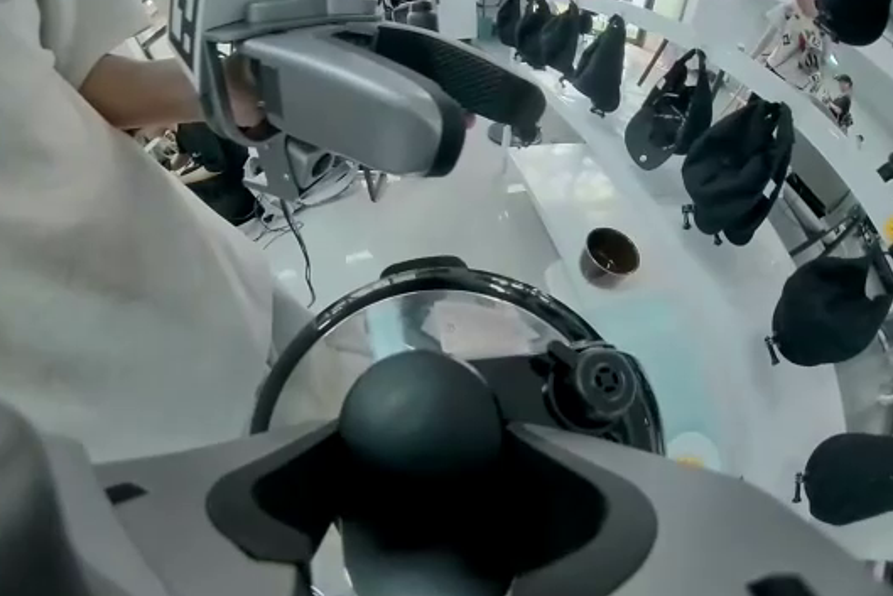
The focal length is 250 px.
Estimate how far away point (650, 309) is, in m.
0.37
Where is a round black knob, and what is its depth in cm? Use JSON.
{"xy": [411, 390], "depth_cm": 7.8}
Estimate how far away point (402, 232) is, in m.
1.35
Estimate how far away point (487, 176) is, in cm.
148.1
